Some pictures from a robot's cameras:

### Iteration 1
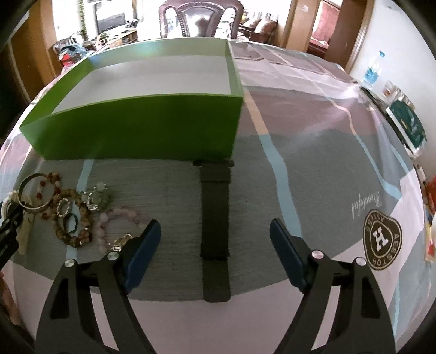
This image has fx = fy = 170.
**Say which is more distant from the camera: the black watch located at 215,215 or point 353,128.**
Point 353,128.


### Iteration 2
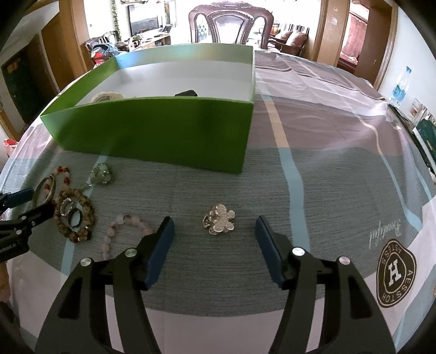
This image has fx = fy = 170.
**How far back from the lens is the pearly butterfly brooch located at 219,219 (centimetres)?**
12.2 centimeters.

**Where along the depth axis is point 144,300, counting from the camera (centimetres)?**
9.0 centimeters.


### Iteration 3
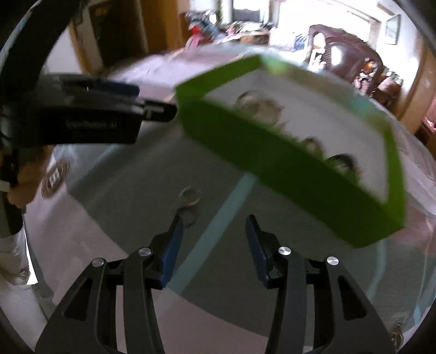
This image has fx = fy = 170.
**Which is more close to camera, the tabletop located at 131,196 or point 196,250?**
Point 196,250.

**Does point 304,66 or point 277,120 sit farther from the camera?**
Point 304,66.

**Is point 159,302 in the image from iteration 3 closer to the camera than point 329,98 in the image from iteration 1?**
Yes.

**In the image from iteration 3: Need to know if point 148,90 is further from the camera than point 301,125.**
Yes.

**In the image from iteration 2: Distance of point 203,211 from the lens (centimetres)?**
13.2 centimeters.

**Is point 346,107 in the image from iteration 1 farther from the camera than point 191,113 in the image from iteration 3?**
Yes.

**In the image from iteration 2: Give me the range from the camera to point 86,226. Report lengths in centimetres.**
11.4 centimeters.

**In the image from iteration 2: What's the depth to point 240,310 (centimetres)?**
8.8 centimeters.

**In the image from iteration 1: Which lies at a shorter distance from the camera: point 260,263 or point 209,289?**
Point 209,289.

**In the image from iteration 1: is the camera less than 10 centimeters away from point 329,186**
No.

